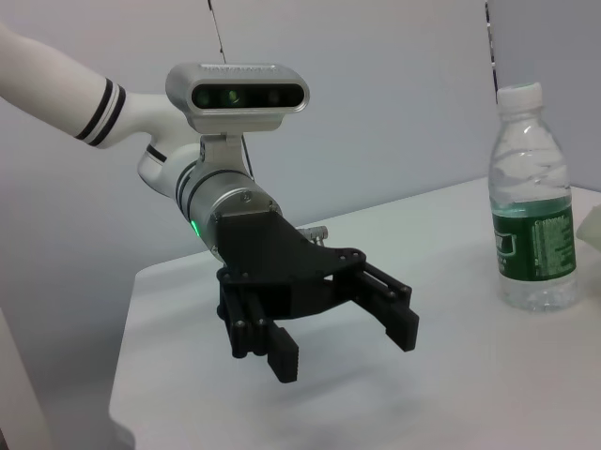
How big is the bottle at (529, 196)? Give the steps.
Physical span ≈ 17.9 cm
Opposite edges: (516, 86), (544, 311)
Apparent span = √((544 − 516)² + (311 − 86)²) = 227 px
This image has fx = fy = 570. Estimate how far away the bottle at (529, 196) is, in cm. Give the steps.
Depth = focal length × physical span / apparent span = 570 × 17.9 / 227 = 44.9 cm
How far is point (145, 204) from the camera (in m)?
0.837
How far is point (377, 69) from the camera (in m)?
0.863
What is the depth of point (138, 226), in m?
0.842
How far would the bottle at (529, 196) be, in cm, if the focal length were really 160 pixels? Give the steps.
Depth = focal length × physical span / apparent span = 160 × 17.9 / 227 = 12.6 cm
